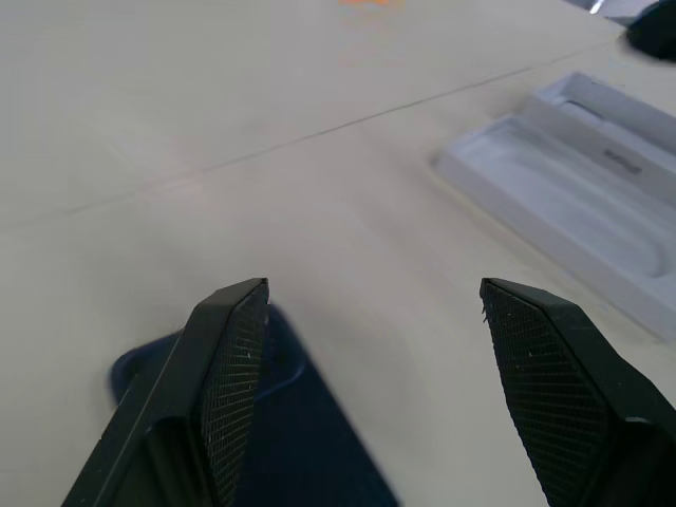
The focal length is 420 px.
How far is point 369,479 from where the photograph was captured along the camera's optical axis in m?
0.149

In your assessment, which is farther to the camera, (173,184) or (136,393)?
(173,184)

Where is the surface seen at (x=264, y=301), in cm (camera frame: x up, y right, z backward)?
(-1.1, -1.8, -10.1)

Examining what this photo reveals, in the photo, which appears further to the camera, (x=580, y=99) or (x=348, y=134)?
(x=580, y=99)

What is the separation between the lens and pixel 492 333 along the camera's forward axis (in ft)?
0.319

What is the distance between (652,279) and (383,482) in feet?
0.698

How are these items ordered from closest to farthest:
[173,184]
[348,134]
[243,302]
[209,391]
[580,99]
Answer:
[209,391] < [243,302] < [173,184] < [348,134] < [580,99]

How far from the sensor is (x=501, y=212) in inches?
10.63

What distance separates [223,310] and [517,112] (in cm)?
36.5

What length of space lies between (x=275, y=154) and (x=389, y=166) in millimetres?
77

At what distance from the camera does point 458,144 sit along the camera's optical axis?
31.1cm

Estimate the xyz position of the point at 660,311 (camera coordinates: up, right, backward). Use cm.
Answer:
(-2.9, 17.6, -22.5)

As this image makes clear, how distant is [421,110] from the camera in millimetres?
337

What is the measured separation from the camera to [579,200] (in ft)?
0.964

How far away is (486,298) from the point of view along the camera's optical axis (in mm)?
101

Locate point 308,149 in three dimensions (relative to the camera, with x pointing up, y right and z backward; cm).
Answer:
(7.2, -2.0, -27.9)

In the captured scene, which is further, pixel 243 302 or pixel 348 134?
pixel 348 134

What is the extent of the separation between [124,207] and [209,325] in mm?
178

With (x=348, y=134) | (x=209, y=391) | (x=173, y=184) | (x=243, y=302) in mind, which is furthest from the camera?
(x=348, y=134)

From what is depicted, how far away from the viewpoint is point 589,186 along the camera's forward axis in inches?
12.16

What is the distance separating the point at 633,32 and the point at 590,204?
4.99 inches

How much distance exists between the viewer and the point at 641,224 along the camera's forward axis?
11.31 inches

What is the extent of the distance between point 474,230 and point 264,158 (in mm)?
139
